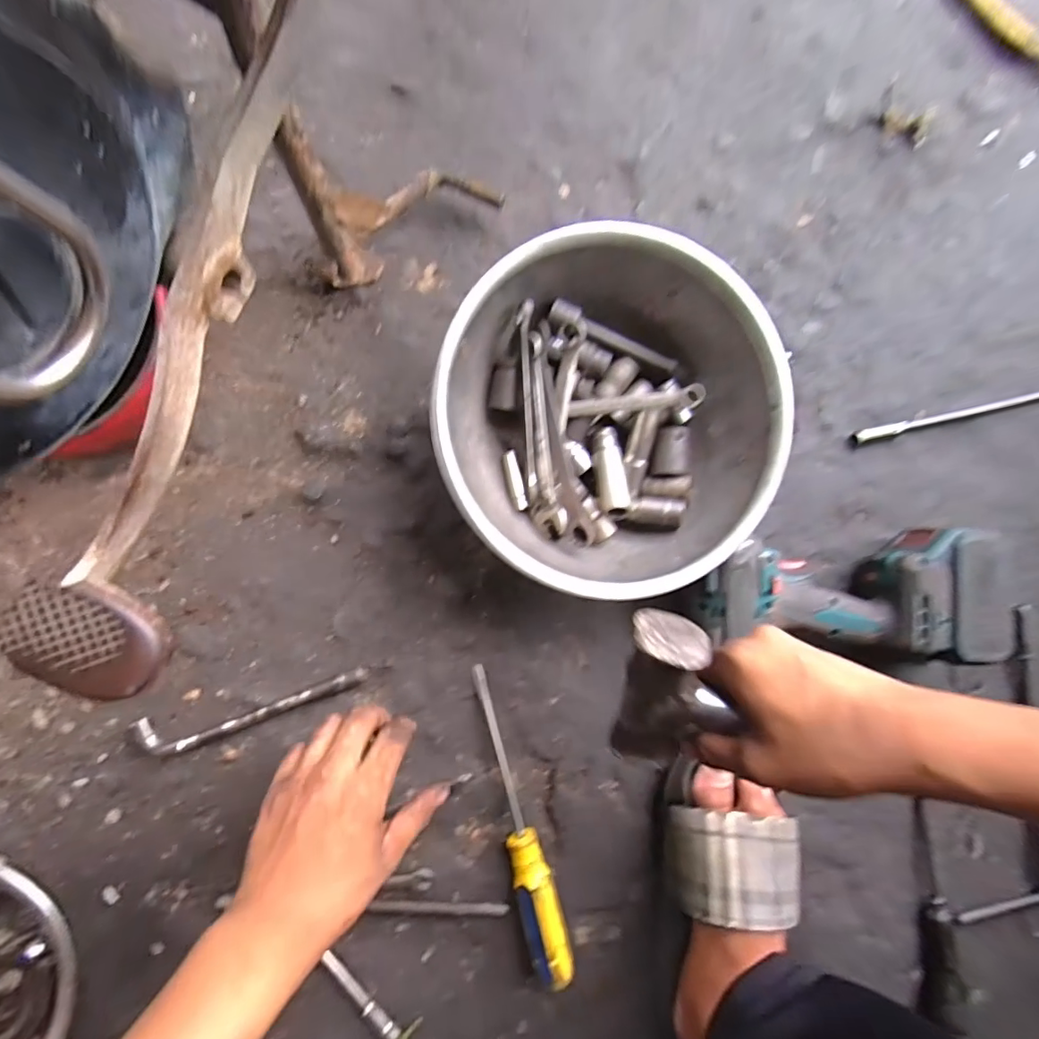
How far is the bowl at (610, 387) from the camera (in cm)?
42.1
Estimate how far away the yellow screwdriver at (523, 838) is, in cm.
42.7
